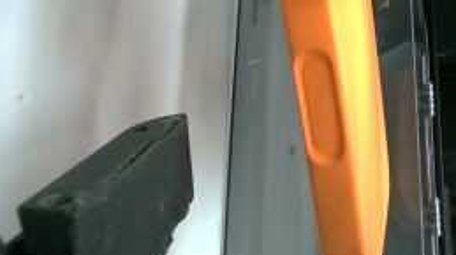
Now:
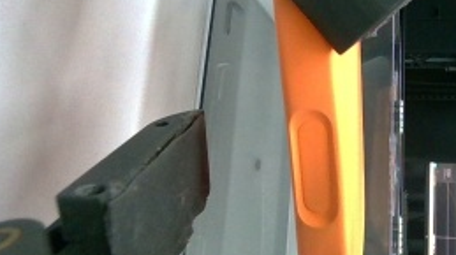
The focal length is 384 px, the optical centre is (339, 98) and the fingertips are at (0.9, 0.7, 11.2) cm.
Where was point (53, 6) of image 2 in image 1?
out of view
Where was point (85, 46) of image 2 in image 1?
[123, 39]
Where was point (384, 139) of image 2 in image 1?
[412, 119]
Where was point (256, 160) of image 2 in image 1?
[290, 147]
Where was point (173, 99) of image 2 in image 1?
[207, 97]
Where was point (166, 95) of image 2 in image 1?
[200, 94]
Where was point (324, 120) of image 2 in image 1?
[326, 59]
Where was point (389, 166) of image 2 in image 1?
[421, 146]
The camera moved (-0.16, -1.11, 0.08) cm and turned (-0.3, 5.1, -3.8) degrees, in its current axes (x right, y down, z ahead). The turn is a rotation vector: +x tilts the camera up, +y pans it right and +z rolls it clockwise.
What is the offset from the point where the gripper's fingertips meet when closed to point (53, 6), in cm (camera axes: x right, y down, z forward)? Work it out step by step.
Match in image 1: out of view, so can't triangulate
Depth ≈ 11.6 cm
Right of the camera = (x - centre x) × depth / focal length = (53 - 339) × 11.6 / 384 = -8.6 cm
Down from the camera = (y - centre y) × depth / focal length = (6 - 98) × 11.6 / 384 = -2.8 cm
From the fingertips = (right, down, depth) - fingertips = (-8.6, -2.8, 11.6) - (0.9, 0.7, 11.2) = (-9.5, -3.5, 0.4) cm
Would closing now pinch that exact spot? no
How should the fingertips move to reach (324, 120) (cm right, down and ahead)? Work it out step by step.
Match in image 1: (326, 59)
Lens distortion: small
Without the rotation = (326, 59) rotated by (0.3, -5.1, 3.8) degrees = (294, 55)
Disparity in y = 55 - 120 = -65 px
Pixels from centre = 55 - 98 = -43 px
Depth = (focal length × move down - pixels from centre × move ahead) / disparity = (384 × (-1.11) - (-43) × 0.08) / (-65) = (-426.24 - (-3.44)) / (-65) = -422.8 / (-65) = 6.5 cm
Right of the camera = (x - centre x) × depth / focal length = (324 - 339) × 6.5 / 384 = -0.3 cm
Down from the camera = (y - centre y) × depth / focal length = (120 - 98) × 6.5 / 384 = 0.4 cm
From the fingertips = (right, down, depth) - fingertips = (-0.3, 0.4, 6.5) - (0.9, 0.7, 11.2) = (-1.2, -0.3, -4.7) cm
Would closing now pinch that exact spot? maybe
